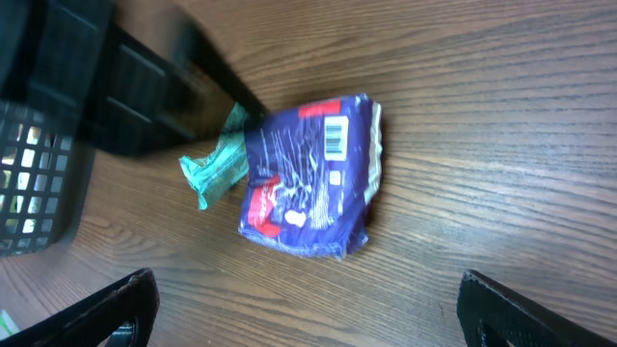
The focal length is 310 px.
The photo places the surface at (x=295, y=219) at a depth of 261 mm.
The surface at (x=575, y=161) has a depth from the camera of 219 mm.
When the surface at (x=324, y=180) and the surface at (x=114, y=115) are compared by camera distance, the farther is the surface at (x=324, y=180).
The direct distance between the surface at (x=85, y=25) and the surface at (x=575, y=161) works out to 304 mm.
As the crow flies, the surface at (x=447, y=319) to the surface at (x=324, y=180) is 145 mm.
The distance between the camera and the surface at (x=85, y=25) comes out to 135 mm.
The surface at (x=541, y=85) lies at roughly 236 mm from the camera.
A string stretched from the surface at (x=541, y=85) to the surface at (x=295, y=219) would measure 218 mm.
